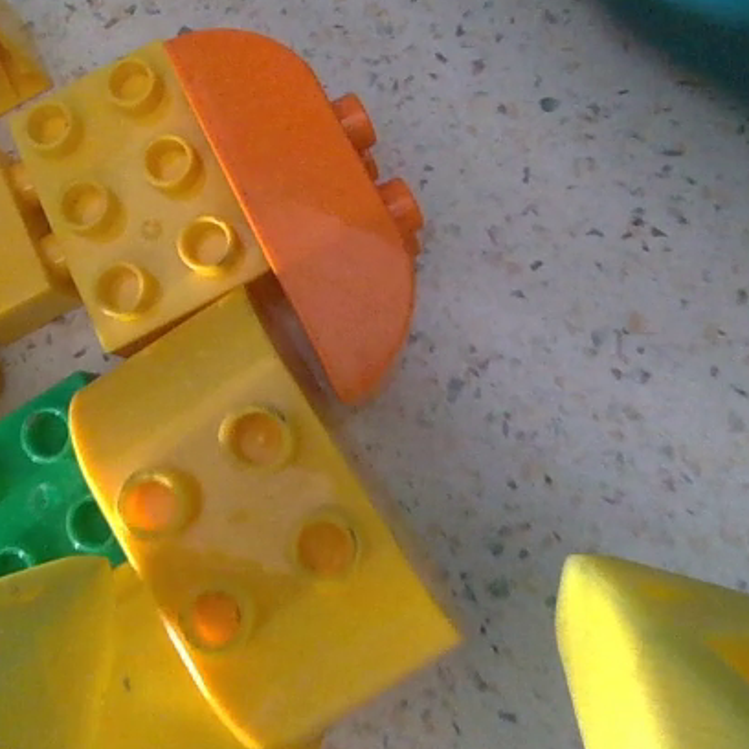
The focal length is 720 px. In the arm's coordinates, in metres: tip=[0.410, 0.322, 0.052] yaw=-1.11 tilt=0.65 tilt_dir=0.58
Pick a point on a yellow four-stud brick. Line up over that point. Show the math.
Yellow four-stud brick: pixel (257, 520)
Where the gripper would land: (334, 591)
Gap right in the image ≈ -0.009 m
Gap up in the image ≈ 0.010 m
Image right, in the arm's axes = (cos(yaw), sin(yaw)) = (cos(-1.11), sin(-1.11)) = (0.445, -0.896)
Image up, in the arm's axes = (-sin(yaw), cos(yaw)) = (0.896, 0.445)
Move = gap right × image right + gap up × image up = -0.009 × (0.445, -0.896) + 0.010 × (0.896, 0.445) = (0.005, 0.013) m
Goal = tip + move = (0.410, 0.322) + (0.005, 0.013) = (0.415, 0.335) m
Length of the move = √(0.005² + 0.013²) = 0.014 m
Lined up already (within 0.02 m)? 0.014 < 0.02, so yes
